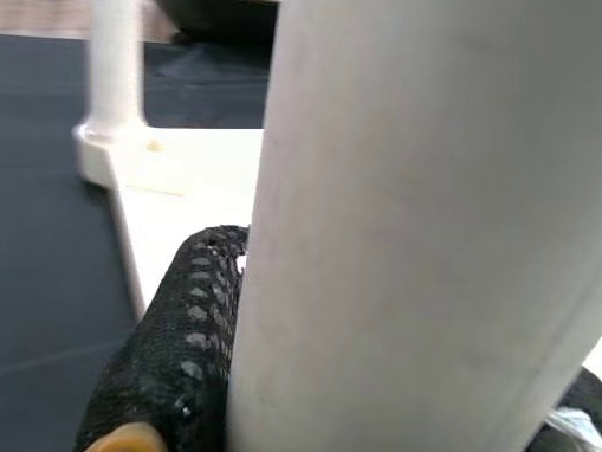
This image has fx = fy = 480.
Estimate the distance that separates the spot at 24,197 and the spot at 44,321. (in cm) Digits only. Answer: 9.9
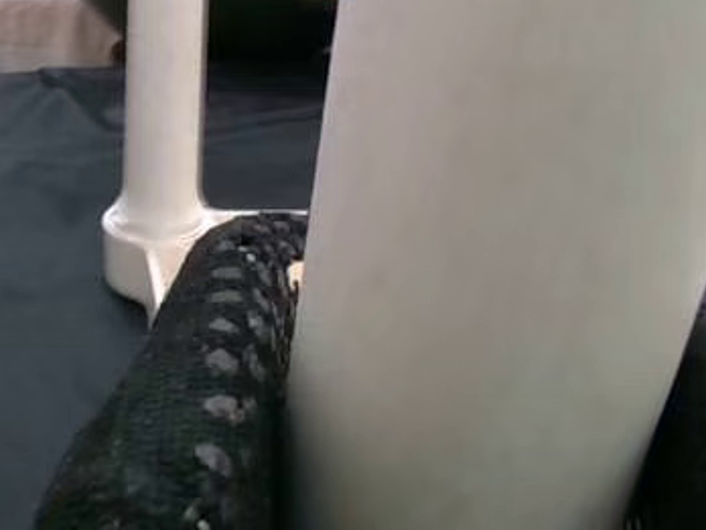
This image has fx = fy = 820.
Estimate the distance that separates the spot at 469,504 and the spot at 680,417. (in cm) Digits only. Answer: 1.9
